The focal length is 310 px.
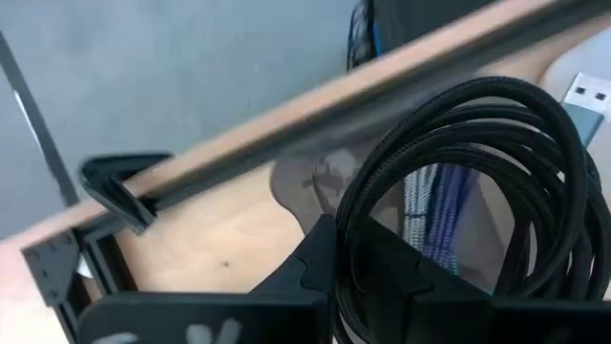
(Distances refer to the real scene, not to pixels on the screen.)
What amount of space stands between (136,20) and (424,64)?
115.7cm

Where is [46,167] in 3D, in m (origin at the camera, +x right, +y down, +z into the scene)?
(-0.992, -0.030, 1.158)

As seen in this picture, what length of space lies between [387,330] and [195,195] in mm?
233

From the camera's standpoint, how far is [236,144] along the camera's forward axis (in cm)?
25.2

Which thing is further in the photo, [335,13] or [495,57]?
[335,13]

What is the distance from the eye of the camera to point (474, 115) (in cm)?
10.3

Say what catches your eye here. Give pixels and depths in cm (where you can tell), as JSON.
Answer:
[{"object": "coiled black cable", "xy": [469, 182]}, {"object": "USB plug", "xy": [587, 96], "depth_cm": 20.6}]

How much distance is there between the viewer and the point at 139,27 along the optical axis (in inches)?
41.32

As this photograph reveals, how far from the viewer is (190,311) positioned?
3.5 cm

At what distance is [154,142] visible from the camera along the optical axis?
108.0 centimetres

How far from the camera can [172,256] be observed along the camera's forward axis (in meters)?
0.280

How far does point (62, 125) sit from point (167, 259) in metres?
1.182

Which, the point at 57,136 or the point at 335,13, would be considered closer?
the point at 335,13

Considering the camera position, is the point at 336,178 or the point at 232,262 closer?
the point at 336,178

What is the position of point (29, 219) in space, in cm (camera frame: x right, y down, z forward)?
(-108.2, 17.0, 118.5)

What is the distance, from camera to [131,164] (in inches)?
11.16

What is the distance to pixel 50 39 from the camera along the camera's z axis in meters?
1.107

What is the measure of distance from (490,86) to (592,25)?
191mm
